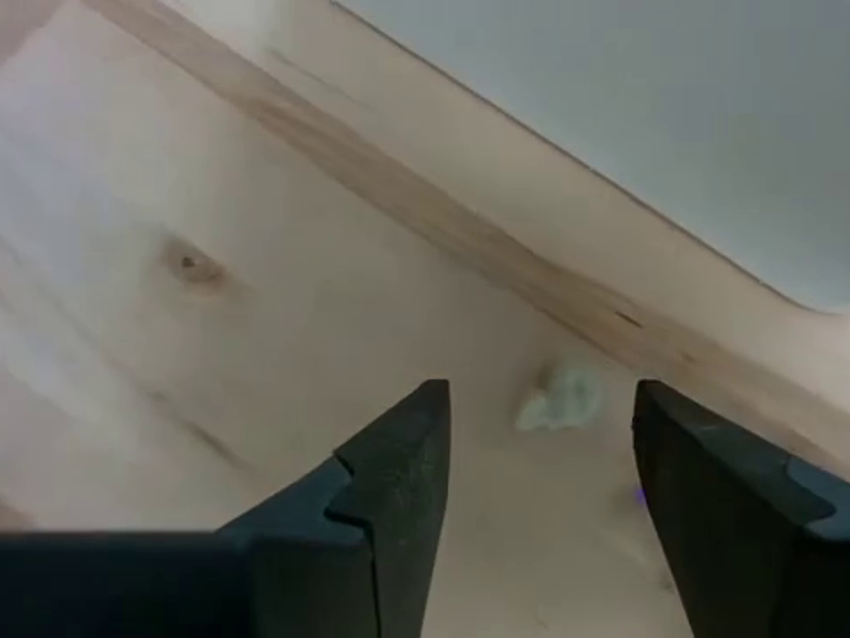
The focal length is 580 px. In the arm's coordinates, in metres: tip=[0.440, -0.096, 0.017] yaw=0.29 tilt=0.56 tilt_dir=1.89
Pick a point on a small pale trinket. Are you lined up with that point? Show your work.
Small pale trinket: pixel (558, 399)
Spot straight below the gripper: (549, 417)
Gap right in the image ~ 0.002 m
Gap up in the image ~ 0.004 m
Image right, in the arm's axes = (cos(yaw), sin(yaw)) = (cos(0.29), sin(0.29)) = (0.958, 0.286)
Image up, in the arm's axes = (-sin(yaw), cos(yaw)) = (-0.286, 0.958)
Move = gap right * image right + gap up * image up = 0.002 * (0.958, 0.286) + 0.004 * (-0.286, 0.958) = (0.001, 0.004) m
Target = tip + move = (0.440, -0.096) + (0.001, 0.004) = (0.441, -0.092) m
Distance to move = sqrt(0.001**2 + 0.004**2) = 0.004 m
Lined up (within 0.02 m)? 0.004 < 0.02, so yes
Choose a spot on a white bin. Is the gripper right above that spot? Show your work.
White bin: pixel (788, 142)
Spot straight below the gripper: (549, 417)
Gap right in the image ~ 0.034 m
Gap up in the image ~ 0.040 m
Image right, in the arm's axes = (cos(yaw), sin(yaw)) = (cos(0.29), sin(0.29)) = (0.958, 0.286)
Image up, in the arm's axes = (-sin(yaw), cos(yaw)) = (-0.286, 0.958)
Move = gap right * image right + gap up * image up = 0.034 * (0.958, 0.286) + 0.040 * (-0.286, 0.958) = (0.021, 0.048) m
Target = tip + move = (0.440, -0.096) + (0.021, 0.048) = (0.461, -0.048) m
Distance to move = sqrt(0.021**2 + 0.048**2) = 0.052 m
Lined up (within 0.02 m)? 0.052 >= 0.02, so no
